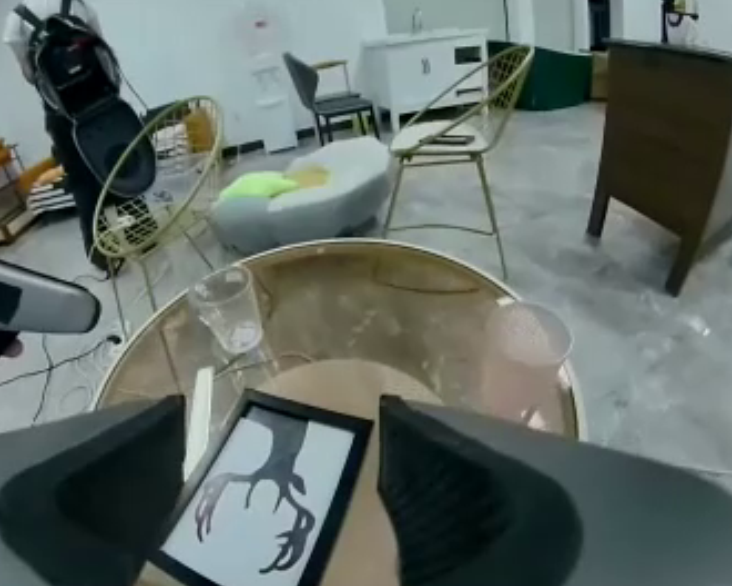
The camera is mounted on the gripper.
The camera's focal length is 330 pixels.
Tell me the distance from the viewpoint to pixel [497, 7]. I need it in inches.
That's 111 inches.
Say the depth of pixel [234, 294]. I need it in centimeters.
It's roughly 42 centimeters from the lens.
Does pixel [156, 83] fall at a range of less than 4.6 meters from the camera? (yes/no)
Yes.
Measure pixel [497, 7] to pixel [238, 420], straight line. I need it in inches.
Just about 168 inches.
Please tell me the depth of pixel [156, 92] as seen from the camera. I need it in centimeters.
The camera is 218 centimeters from pixel [156, 92].
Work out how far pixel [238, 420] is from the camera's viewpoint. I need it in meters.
0.34 meters or so.
